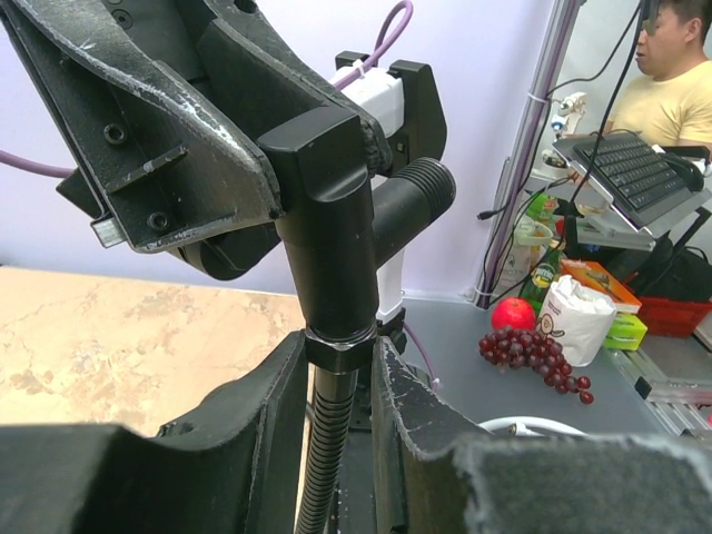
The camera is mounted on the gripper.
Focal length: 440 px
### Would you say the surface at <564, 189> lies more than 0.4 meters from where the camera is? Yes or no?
Yes.

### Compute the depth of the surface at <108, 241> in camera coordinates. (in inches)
The camera is 5.9 inches from the surface at <108, 241>.

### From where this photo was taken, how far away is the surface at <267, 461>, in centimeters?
Its depth is about 7.8 centimeters.

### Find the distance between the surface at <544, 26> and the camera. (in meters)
Maybe 0.699 meters.

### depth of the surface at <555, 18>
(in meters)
I'd estimate 0.677 meters.

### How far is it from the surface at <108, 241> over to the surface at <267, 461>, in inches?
They're about 4.4 inches apart.

